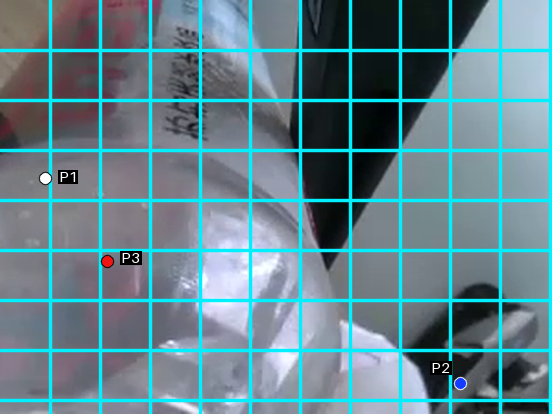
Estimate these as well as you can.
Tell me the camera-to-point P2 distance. Around 2.1 m.
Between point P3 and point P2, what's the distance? Around 2.2 m.
